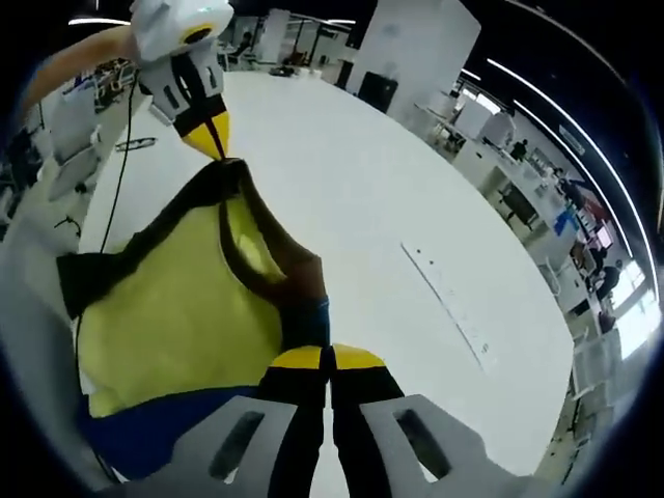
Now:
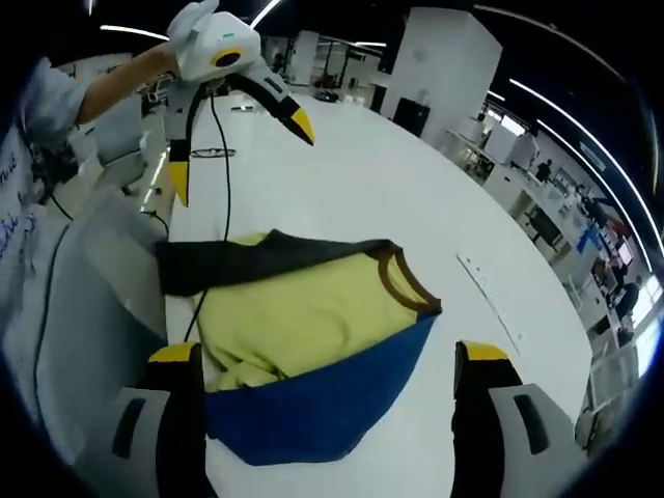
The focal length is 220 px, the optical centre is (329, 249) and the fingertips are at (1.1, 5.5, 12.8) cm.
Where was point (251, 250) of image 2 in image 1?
[124, 259]
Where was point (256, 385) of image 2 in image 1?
[98, 416]
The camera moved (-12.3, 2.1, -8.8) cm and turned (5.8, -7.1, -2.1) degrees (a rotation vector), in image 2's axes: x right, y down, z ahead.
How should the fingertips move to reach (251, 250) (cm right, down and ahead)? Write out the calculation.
Same point in image 1: (124, 259)
Lens distortion: too large to triangulate
Depth by eye ≈ 32.9 cm
Right of the camera ≈ -12.1 cm
Down from the camera ≈ 0.2 cm
From the fingertips = (right, down, depth) - fingertips = (-12.1, 0.2, 32.9) - (1.1, 5.5, 12.8) = (-13.2, -5.3, 20.1) cm
Would closing now pinch that exact spot? no
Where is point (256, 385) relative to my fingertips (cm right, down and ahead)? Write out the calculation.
Same point in image 1: (98, 416)
Lens distortion: too large to triangulate
Depth by eye ≈ 17.6 cm
Right of the camera ≈ -7.0 cm
Down from the camera ≈ 13.3 cm
From the fingertips = (right, down, depth) - fingertips = (-7.0, 13.3, 17.6) - (1.1, 5.5, 12.8) = (-8.1, 7.8, 4.8) cm
Would closing now pinch that exact spot? no
